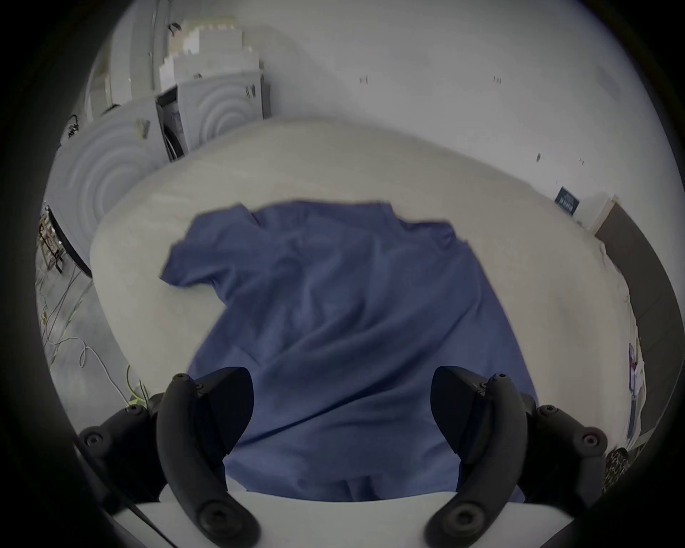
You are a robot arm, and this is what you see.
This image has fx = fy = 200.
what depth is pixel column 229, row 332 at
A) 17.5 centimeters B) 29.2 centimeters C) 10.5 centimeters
A
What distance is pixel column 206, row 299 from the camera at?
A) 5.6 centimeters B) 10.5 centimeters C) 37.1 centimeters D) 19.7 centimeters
D
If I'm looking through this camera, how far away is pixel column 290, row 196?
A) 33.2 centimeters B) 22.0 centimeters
A
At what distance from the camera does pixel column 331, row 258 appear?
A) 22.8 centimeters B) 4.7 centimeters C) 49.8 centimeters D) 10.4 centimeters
A
